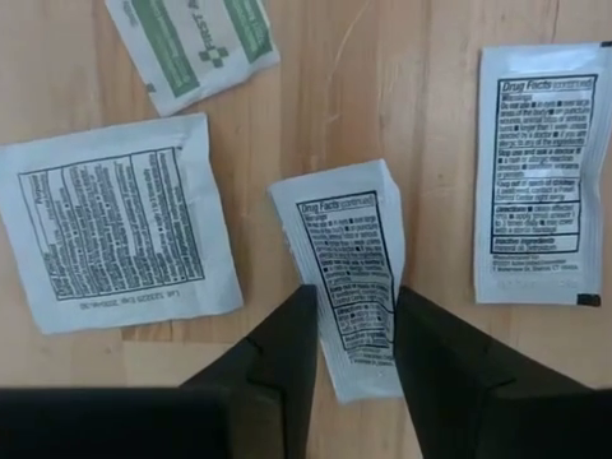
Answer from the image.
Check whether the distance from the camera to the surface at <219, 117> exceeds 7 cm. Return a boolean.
True

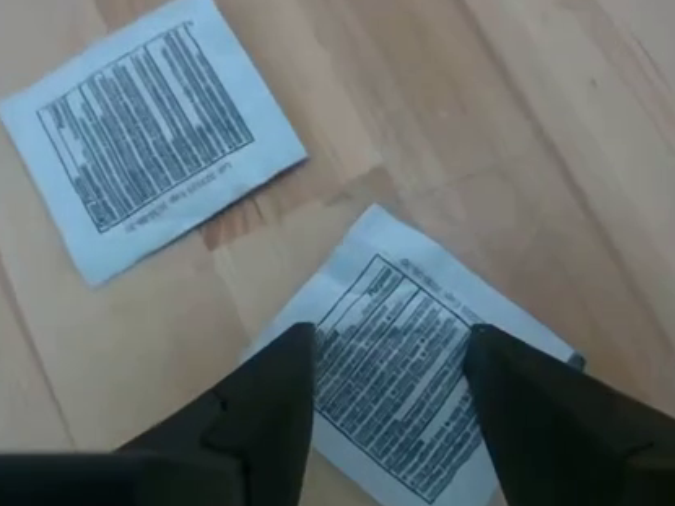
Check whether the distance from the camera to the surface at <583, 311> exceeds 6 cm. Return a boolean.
True

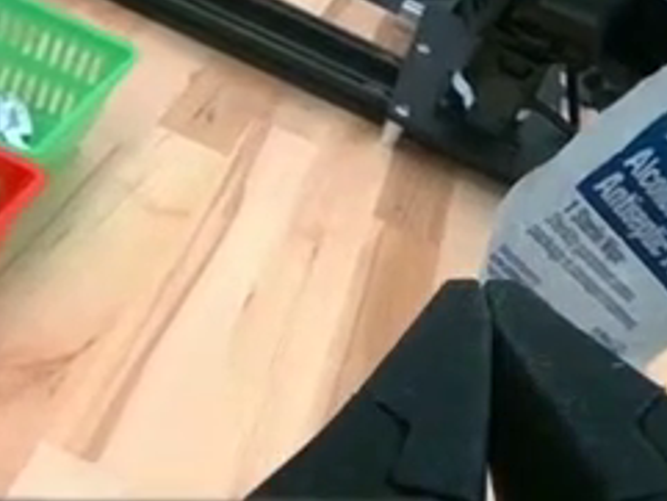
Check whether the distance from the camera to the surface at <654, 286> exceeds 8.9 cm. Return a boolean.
True

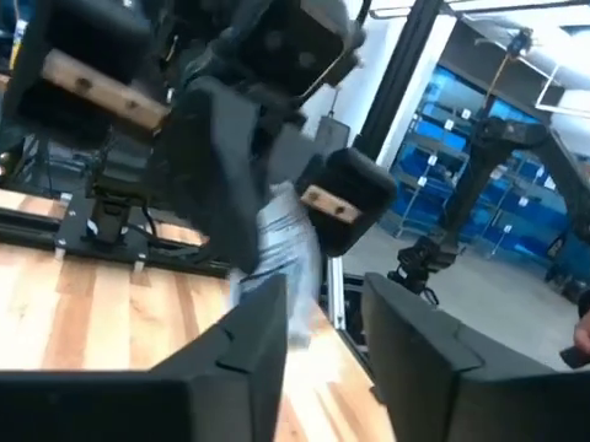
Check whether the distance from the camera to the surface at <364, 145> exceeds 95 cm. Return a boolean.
False

